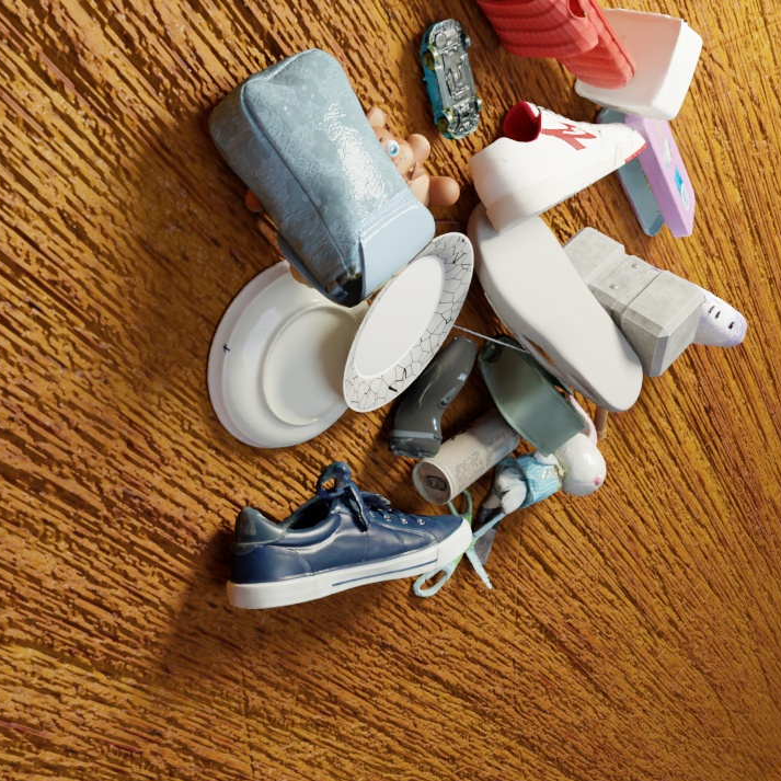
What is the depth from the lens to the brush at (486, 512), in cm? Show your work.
Edge pixels: (500, 461), (483, 566)
Actual size across the view ≈ 12.8 cm
Apparent size = √((500 - 483)² + (566 - 461)²) = 106 px
Focal length ≈ 1010 px
Depth = focal length × actual size / apparent size = 1010 × 12.8 / 106 = 122.0 cm
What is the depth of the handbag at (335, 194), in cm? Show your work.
Edge pixels: (255, 73), (384, 284)
Actual size across the view ≈ 19.6 cm
Apparent size = √((384 - 255)² + (284 - 73)²) = 247 px
Depth = focal length × actual size / apparent size = 1010 × 19.6 / 247 = 80.1 cm
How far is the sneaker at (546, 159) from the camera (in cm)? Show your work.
Edge pixels: (487, 216), (638, 132)
Actual size across the view ≈ 17.4 cm
Apparent size = √((638 - 487)² + (216 - 132)²) = 173 px
Depth = focal length × actual size / apparent size = 1010 × 17.4 / 173 = 101.6 cm
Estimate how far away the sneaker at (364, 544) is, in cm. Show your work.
Edge pixels: (226, 589), (472, 530)
Actual size across the view ≈ 25.1 cm
Apparent size = √((472 - 226)² + (589 - 530)²) = 253 px
Depth = focal length × actual size / apparent size = 1010 × 25.1 / 253 = 100.2 cm
